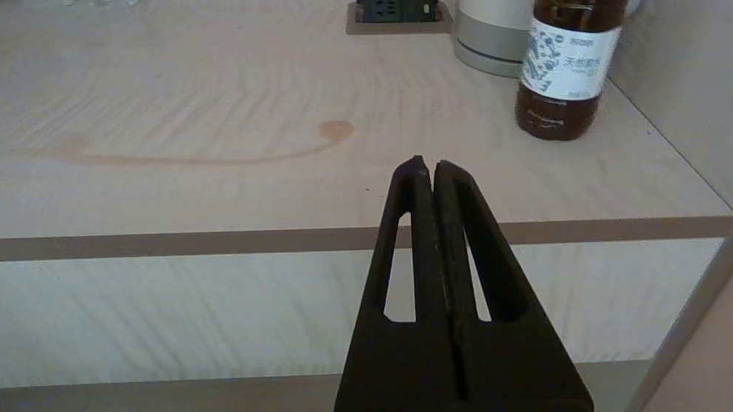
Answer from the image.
1. Can you see the tabletop? True or false?
True.
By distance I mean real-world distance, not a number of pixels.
2. Can you estimate how far pixel (368,65) is from pixel (205,326)? Reply in plain English.
Between pixel (205,326) and pixel (368,65), the distance is 33.5 centimetres.
